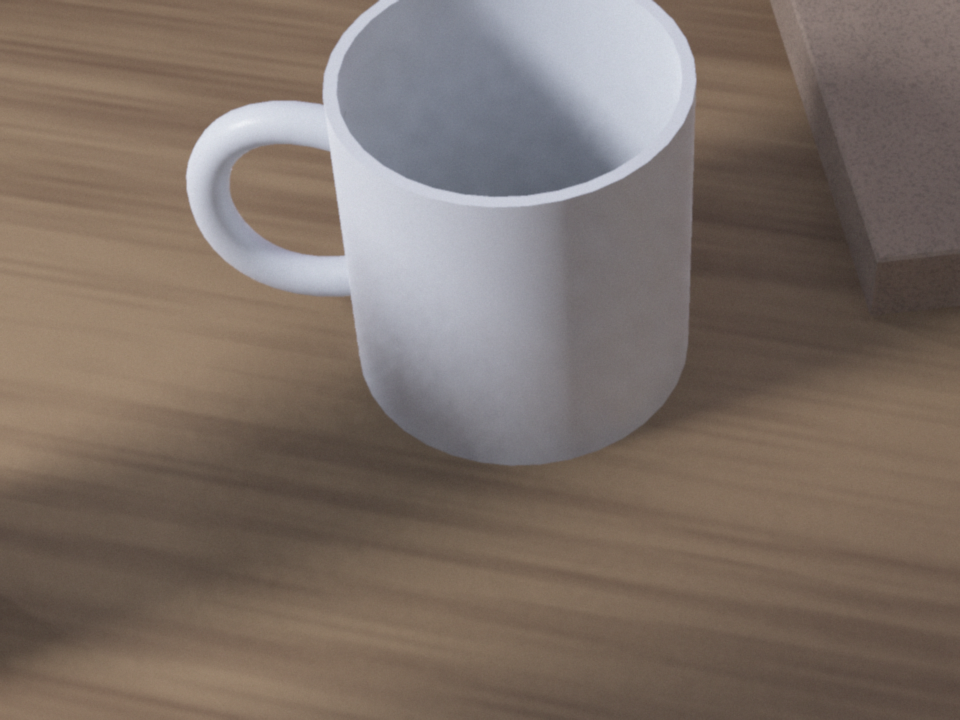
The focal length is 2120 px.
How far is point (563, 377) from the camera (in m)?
0.480
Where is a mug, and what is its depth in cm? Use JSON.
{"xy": [483, 278], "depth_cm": 45.6}
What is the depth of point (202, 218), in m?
0.501
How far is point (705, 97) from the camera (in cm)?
58.6
